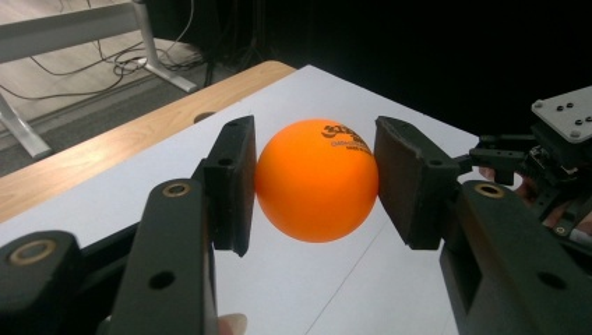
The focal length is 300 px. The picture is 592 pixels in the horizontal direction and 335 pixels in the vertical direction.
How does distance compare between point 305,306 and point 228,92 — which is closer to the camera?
point 305,306

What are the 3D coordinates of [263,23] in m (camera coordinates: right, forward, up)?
(-0.167, 1.540, 0.739)

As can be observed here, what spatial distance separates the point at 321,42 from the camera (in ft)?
4.952

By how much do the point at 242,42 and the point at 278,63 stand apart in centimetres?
128.3

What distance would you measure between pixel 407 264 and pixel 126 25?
1.983m

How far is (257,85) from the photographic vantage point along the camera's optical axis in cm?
60.2

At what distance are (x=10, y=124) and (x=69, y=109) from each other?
266 millimetres

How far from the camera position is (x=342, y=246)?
1.058 feet

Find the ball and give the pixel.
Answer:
(317, 180)

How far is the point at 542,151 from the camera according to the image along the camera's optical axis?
11.32 inches

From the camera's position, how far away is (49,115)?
1.574 m

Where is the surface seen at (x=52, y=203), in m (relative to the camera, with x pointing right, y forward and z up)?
(-0.269, 0.332, -0.039)

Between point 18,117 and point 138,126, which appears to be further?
point 18,117

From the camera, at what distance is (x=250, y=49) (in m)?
1.612

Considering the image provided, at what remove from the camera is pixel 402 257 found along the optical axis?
0.319 m

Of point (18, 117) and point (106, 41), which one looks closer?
point (18, 117)

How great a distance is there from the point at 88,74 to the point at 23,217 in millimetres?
2006

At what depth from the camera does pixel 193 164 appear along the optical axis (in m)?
0.393
